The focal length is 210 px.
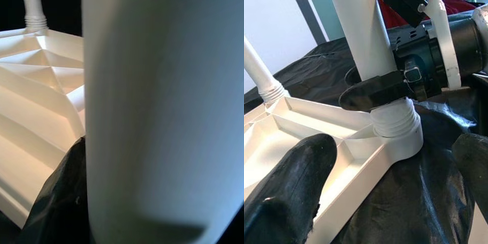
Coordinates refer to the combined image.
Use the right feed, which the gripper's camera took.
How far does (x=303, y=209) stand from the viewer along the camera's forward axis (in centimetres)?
7.0

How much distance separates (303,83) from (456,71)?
17.86 inches

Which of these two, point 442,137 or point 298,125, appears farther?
point 298,125

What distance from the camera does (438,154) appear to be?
20.9 centimetres

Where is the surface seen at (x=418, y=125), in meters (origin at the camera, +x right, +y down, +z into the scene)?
(0.055, 0.004, 0.214)

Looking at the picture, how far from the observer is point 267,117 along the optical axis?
1.216 ft

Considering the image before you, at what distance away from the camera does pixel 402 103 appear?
0.644 ft

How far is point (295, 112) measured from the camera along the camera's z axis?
39.6cm

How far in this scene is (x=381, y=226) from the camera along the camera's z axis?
17.2cm

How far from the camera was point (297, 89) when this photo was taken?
0.53 m

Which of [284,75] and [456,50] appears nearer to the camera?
[456,50]

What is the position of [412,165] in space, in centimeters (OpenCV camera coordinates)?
(4.8, 4.4, 20.9)

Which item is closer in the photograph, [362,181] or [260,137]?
[362,181]

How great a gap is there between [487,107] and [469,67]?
135mm

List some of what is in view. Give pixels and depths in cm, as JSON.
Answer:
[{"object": "ribbed collar", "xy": [396, 124], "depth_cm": 20.5}]

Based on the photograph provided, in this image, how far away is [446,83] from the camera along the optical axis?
0.17 m

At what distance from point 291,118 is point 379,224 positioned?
274 millimetres

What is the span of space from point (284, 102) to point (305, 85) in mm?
127
